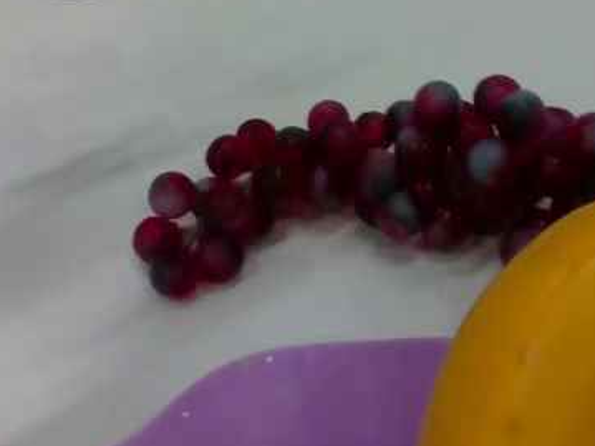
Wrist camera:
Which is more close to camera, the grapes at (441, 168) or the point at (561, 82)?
the grapes at (441, 168)
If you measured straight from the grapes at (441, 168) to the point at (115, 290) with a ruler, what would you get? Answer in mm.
137 mm
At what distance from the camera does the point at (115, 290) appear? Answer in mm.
391 mm
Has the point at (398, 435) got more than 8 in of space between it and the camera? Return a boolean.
true
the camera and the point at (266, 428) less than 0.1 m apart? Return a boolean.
false
